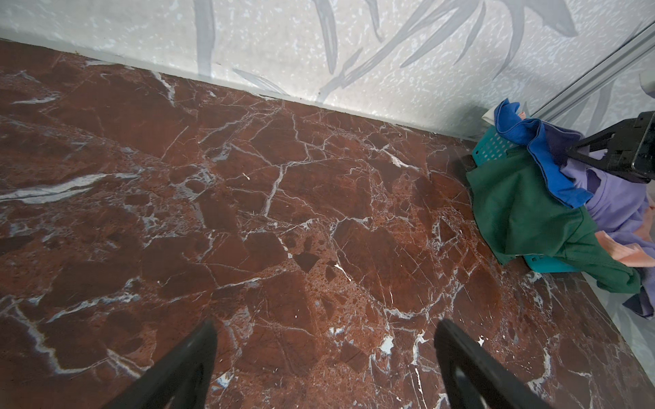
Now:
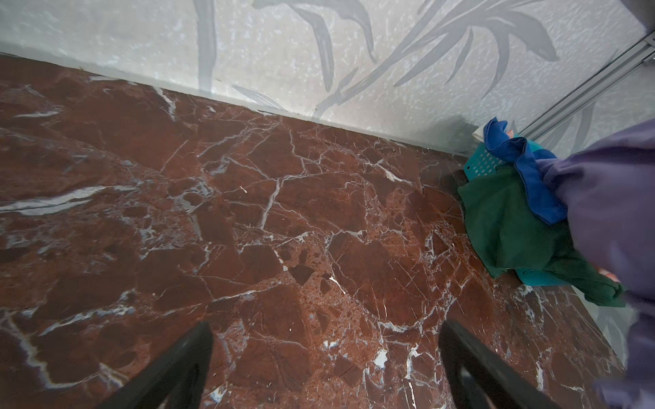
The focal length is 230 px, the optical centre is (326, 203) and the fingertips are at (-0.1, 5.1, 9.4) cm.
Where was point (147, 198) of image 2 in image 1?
[149, 185]
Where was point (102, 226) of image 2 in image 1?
[104, 214]
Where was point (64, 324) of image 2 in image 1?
[70, 312]
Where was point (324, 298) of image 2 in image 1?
[329, 285]
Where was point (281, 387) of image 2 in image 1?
[288, 372]
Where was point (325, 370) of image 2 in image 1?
[331, 356]
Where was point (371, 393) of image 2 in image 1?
[377, 378]
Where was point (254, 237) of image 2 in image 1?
[258, 224]
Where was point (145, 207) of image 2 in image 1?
[147, 194]
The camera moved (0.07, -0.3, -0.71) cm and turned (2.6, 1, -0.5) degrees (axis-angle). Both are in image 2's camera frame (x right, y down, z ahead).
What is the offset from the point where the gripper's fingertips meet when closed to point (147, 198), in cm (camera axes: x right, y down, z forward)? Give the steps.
Same point in image 1: (149, 185)
Lens distortion: small
Without the rotation = (149, 185) rotated by (-2.6, -1, 0.5) degrees = (143, 194)
Shift in x = 143 - 147 = -4 px, too small to triangulate
Estimated depth ~ 25.2 cm
Right of the camera = (x - centre x) * depth / focal length = (147 - 326) * 25.2 / 230 = -19.6 cm
Down from the camera = (y - centre y) * depth / focal length = (198 - 203) * 25.2 / 230 = -0.5 cm
From the fingertips = (right, down, depth) - fingertips = (-19.6, -0.5, 25.2) - (-0.1, 5.1, 9.4) = (-19.5, -5.6, 15.8) cm
Between the fingers? no
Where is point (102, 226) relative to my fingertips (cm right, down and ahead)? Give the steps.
Same point in image 1: (104, 214)
Lens distortion: small
Without the rotation = (104, 214) rotated by (-2.6, -1, 0.5) degrees = (95, 223)
Shift in x = 95 - 102 = -7 px, too small to triangulate
Estimated depth ~ 22.3 cm
Right of the camera ~ -21.8 cm
Down from the camera ~ 2.0 cm
From the fingertips = (right, down, depth) - fingertips = (-21.8, 2.0, 22.3) - (-0.1, 5.1, 9.4) = (-21.7, -3.1, 12.9) cm
Between the fingers? no
